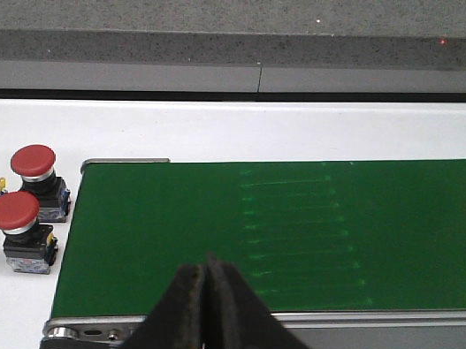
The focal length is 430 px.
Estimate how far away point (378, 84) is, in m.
0.560
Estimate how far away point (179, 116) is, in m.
0.547
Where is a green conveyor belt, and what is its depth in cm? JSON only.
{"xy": [323, 236], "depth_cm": 33.9}
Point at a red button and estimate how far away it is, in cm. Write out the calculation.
Position in the image: (34, 159)
Opposite edges: (11, 160), (54, 160)
Apparent size = 54 - 11 = 43 px
Physical size: about 3.7 cm
Distance = focal length * physical size / apparent size = 430 * 3.7 / 43 = 37.0 cm
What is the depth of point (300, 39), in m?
0.502
